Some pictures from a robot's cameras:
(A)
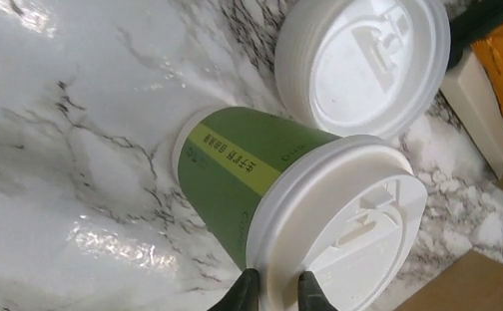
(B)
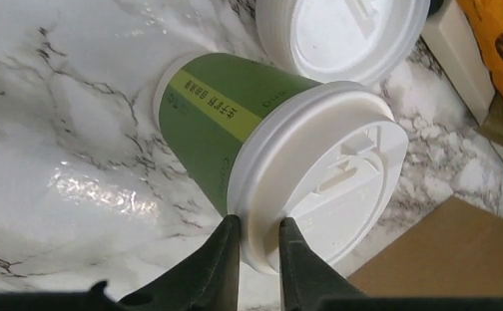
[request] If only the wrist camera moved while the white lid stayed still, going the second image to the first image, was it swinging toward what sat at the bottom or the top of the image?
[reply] the top
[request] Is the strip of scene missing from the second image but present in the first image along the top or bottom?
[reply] top
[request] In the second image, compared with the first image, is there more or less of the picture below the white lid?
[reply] more
